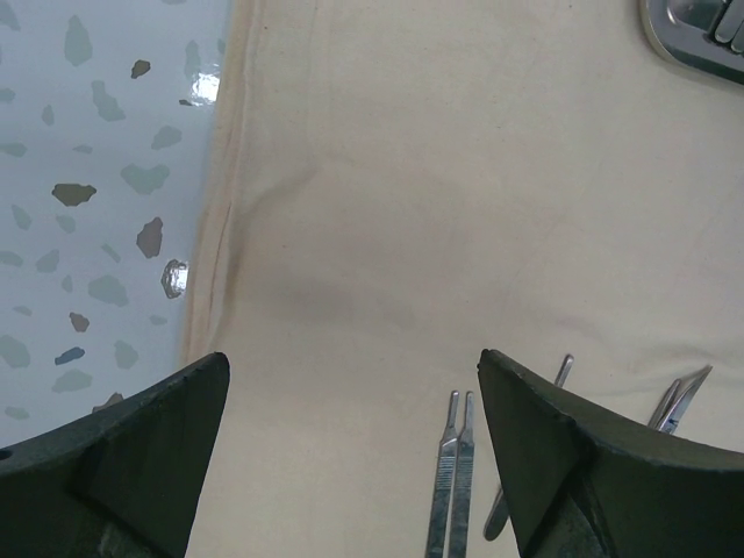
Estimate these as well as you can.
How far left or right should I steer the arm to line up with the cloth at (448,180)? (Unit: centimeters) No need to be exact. Right by 4 centimetres.
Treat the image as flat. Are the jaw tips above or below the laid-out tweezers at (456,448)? Above.
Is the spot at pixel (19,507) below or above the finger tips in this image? Below.
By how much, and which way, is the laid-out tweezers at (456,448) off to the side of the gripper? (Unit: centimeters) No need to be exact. Right by 5 centimetres.
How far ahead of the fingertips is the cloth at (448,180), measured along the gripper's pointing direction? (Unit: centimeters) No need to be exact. 11 centimetres.
